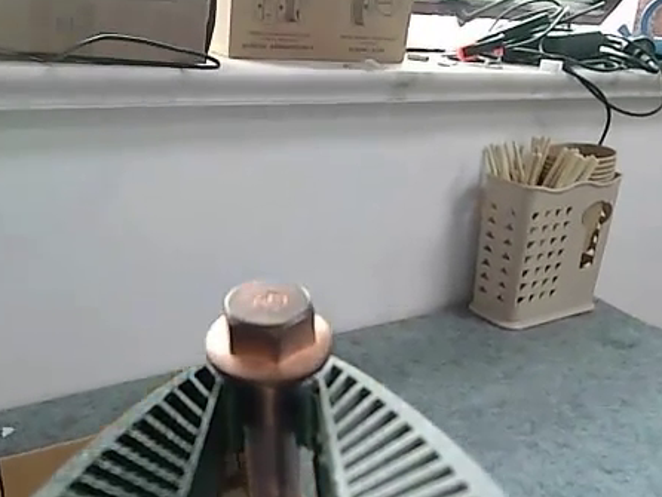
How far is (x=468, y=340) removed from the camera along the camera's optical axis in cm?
70.6

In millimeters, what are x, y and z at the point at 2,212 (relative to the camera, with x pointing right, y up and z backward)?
(-237, 26, -471)

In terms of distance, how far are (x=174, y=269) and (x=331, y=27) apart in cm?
25.4

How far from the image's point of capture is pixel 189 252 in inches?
22.24

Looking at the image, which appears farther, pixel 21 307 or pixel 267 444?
pixel 21 307

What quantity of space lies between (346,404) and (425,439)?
0.047 ft

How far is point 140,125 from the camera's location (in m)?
0.505

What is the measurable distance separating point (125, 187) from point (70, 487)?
0.450 metres

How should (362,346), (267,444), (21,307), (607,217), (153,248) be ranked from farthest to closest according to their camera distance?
1. (607,217)
2. (362,346)
3. (153,248)
4. (21,307)
5. (267,444)

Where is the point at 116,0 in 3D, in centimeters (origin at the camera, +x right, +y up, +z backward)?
(-14.2, 16.4, -43.9)

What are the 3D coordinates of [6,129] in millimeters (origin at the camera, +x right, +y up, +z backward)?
(-225, 82, -453)

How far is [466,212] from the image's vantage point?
2.424ft

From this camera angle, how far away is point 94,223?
0.511m

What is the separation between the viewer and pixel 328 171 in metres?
0.618

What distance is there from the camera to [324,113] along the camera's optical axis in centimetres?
59.5

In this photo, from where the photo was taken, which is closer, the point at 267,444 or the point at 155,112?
the point at 267,444

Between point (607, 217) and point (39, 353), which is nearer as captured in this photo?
point (39, 353)

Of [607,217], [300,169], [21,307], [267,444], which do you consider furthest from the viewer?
[607,217]

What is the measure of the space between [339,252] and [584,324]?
12.13 inches

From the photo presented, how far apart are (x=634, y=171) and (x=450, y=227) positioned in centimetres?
28.1

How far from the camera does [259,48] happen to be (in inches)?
22.40

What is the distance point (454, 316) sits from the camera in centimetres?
75.9

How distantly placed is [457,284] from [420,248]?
81mm
